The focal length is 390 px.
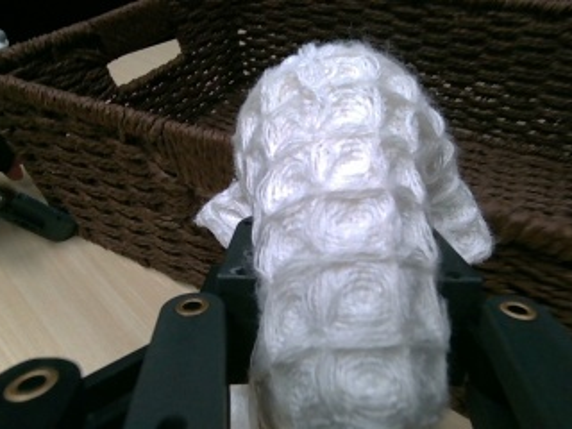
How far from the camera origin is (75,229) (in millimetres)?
277

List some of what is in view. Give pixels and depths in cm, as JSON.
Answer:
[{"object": "basket", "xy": [560, 117], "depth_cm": 31.1}, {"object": "cloth", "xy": [347, 242], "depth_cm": 6.4}]

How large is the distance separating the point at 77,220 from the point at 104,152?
0.099 metres

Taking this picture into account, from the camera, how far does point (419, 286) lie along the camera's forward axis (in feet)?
0.210

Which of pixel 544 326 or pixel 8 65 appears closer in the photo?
pixel 544 326

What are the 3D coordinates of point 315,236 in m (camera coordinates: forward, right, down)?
(0.066, 0.005, 0.004)

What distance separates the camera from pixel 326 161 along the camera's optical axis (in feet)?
0.229

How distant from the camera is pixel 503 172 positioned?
31.5 centimetres

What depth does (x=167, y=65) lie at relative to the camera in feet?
1.099

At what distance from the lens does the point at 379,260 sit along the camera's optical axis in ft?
0.202

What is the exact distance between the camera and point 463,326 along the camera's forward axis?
7.3 centimetres

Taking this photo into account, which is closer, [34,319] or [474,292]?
[474,292]

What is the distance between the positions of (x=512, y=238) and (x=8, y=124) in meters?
0.256

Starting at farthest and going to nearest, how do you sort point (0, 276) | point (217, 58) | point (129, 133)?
point (217, 58) > point (0, 276) > point (129, 133)

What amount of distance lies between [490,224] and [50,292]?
10.10 inches

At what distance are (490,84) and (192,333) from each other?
34.7cm

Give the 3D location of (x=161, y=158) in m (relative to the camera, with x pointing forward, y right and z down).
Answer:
(0.166, -0.053, -0.024)

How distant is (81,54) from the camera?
0.867 feet
